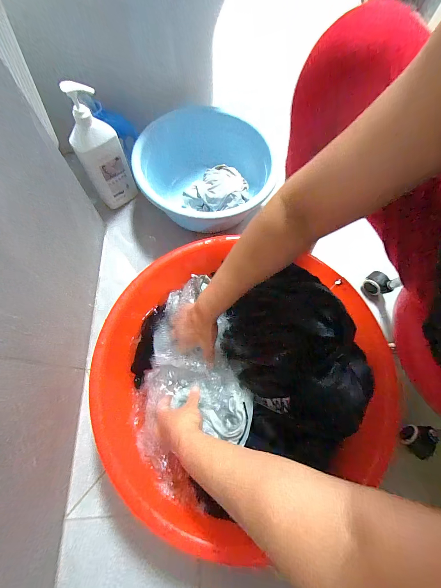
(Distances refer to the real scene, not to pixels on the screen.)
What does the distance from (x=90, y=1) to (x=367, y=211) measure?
702mm

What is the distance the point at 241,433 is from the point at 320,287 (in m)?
0.284

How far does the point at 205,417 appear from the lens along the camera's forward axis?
437 mm

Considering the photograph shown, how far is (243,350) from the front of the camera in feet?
1.548

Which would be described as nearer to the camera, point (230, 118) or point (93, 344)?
point (93, 344)

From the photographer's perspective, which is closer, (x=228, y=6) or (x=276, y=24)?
(x=276, y=24)

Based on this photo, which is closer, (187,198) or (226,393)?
(226,393)

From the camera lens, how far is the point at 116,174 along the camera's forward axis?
641mm

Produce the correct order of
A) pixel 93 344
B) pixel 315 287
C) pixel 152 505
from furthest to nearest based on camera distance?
pixel 93 344
pixel 315 287
pixel 152 505

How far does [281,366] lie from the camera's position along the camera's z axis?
0.453 metres

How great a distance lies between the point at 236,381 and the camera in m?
0.465

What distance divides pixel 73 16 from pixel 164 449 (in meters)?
0.888

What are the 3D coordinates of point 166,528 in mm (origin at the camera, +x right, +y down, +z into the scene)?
(-74, 322, 344)

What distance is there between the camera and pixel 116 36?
61.6cm

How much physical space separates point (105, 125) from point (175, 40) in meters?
0.346

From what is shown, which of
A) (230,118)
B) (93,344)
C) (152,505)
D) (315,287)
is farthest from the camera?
(230,118)

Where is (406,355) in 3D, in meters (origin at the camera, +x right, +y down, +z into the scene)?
(0.312, 0.103, 0.420)

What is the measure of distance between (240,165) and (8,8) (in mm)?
568

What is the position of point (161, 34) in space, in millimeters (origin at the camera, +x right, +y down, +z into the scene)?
(-150, -661, 635)

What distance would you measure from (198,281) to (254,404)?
26.0 centimetres

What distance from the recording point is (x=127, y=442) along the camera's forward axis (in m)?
0.419

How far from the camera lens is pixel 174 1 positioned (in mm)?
548

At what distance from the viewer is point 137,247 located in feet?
2.264
